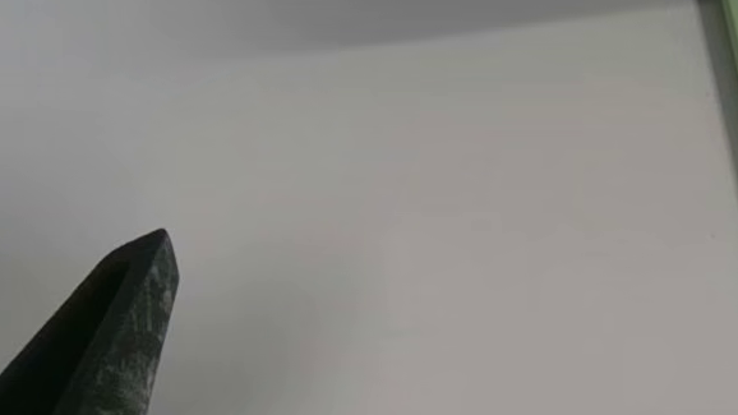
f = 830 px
Work out how far pixel (96, 123) is from the camera's viewpoint. Use centimeters. Use a full sentence.
=> Measured from the camera, pixel (96, 123) is 37.3 cm away.
Say the depth of pixel (330, 354). Use centimeters. Use a full sentence.
=> The depth of pixel (330, 354) is 32.5 cm.
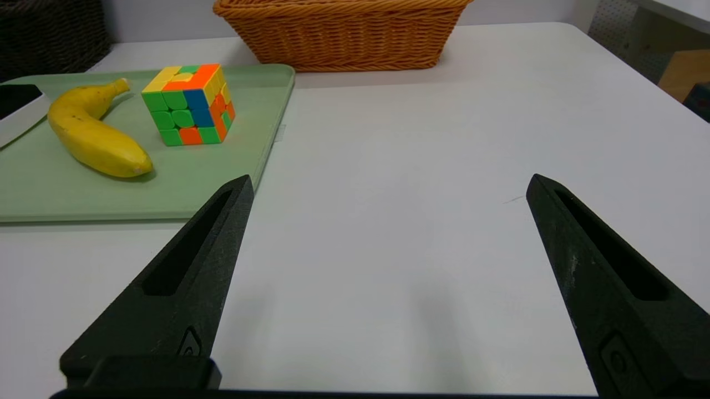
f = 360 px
Work out how far pixel (427, 49) is from the camera's viewpoint. Use centimeters. Use a full sentence.
=> Measured from the camera, pixel (427, 49) is 42.8 cm away.
Say the depth of pixel (392, 148). Use centimeters. Use a full sentence.
=> The depth of pixel (392, 148) is 32.2 cm.
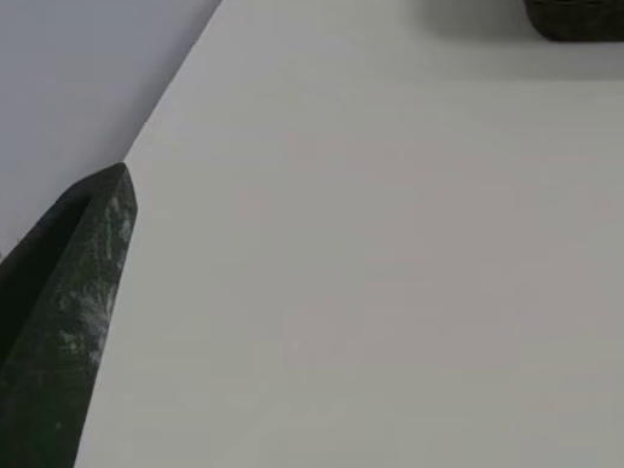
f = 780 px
Work out how far pixel (209, 293) is from the camera's viewpoint. Use centimeters. Use a full sentence.
=> Measured from the camera, pixel (209, 293) is 37.3 cm away.
Say the depth of pixel (44, 48). Use centimeters. Use a full sentence.
=> The depth of pixel (44, 48) is 41.4 cm.
